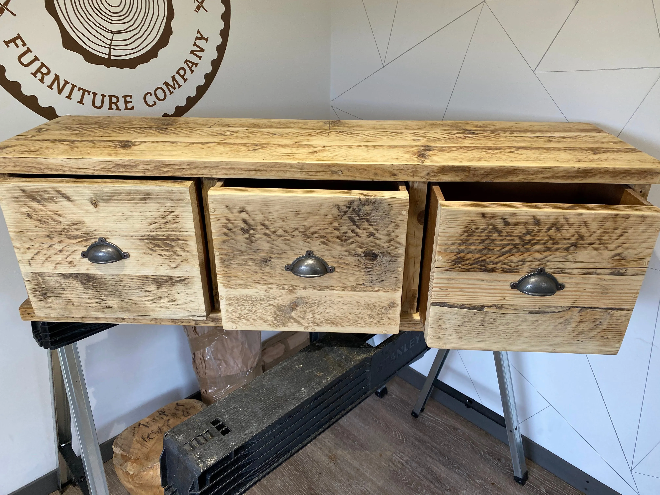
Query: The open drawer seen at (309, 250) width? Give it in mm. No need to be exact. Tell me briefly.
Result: Probably around 354 mm.
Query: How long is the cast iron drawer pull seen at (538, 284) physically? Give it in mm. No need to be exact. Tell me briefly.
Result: Around 97 mm long.
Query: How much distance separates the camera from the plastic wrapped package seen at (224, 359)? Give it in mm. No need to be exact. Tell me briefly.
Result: Around 1903 mm.
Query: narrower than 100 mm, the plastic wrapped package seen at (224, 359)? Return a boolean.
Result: False
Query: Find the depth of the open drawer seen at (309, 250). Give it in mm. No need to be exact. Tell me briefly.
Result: Roughly 1116 mm from the viewpoint.
